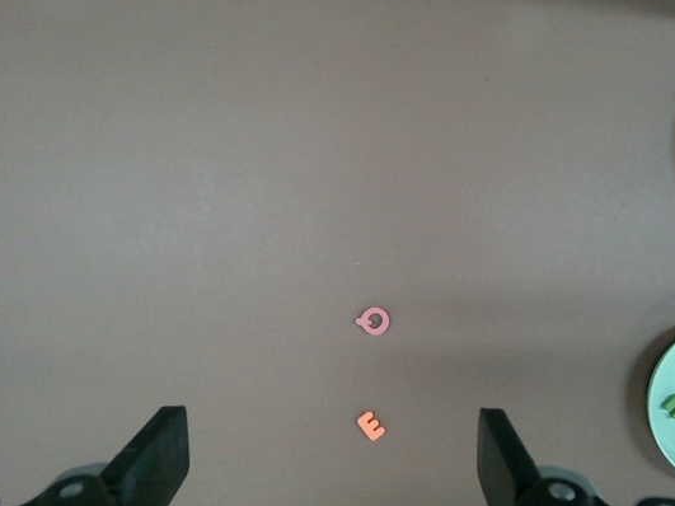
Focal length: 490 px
Q1. how far is it the point at (324, 178) to the point at (47, 151)
I need it in metres.
A1. Roughly 0.332 meters

Q2. what is distance of the point at (298, 234) to the camera
I need it in metres.
A2. Roughly 0.597 meters

Q3. Can you measure the point at (673, 97) to the point at (298, 234) (metres)?
A3. Roughly 0.501 meters

Q4. I'd like the distance from the camera to the point at (401, 148). I need it in metres.
A4. Roughly 0.597 meters

